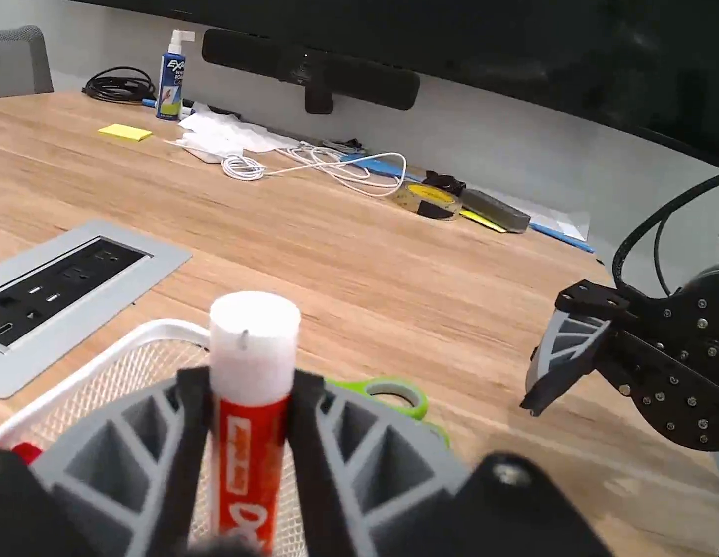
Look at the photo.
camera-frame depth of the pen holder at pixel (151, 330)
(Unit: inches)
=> ~6.7 in
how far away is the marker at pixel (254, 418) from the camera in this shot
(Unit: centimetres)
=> ~10.1 cm
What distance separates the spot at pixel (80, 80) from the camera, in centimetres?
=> ~116.1 cm
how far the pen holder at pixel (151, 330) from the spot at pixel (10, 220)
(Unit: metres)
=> ~0.364 m
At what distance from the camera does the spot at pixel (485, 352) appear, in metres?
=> ~0.468 m
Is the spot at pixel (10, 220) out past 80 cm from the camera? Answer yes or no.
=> no
